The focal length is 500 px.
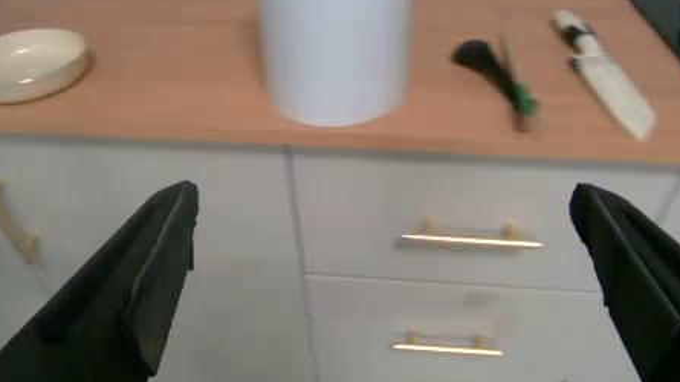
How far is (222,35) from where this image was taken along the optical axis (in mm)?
598

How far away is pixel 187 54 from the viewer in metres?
0.563

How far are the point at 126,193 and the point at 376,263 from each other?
29.5 cm

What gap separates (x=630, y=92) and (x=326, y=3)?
31.9cm

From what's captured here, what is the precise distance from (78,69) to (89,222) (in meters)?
0.182

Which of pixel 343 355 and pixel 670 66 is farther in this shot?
pixel 343 355

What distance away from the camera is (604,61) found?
531mm

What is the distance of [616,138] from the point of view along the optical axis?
1.481 ft

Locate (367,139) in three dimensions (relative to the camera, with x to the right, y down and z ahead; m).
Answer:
(0.025, -0.045, 0.448)

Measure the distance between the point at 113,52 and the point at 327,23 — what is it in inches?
11.78

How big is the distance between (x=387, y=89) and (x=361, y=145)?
58 millimetres

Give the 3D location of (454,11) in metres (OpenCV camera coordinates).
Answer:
(0.150, -0.234, 0.656)

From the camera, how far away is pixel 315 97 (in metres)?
0.434

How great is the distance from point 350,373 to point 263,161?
459 millimetres

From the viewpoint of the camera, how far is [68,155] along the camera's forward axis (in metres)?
0.525

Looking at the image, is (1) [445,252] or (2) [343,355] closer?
(1) [445,252]

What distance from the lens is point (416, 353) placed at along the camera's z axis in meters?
0.736

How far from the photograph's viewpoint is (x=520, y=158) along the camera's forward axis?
0.466 m

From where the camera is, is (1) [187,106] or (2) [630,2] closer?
(1) [187,106]

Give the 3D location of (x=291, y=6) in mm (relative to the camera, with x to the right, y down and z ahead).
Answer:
(-37, -141, 389)

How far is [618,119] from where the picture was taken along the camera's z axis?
0.464 metres
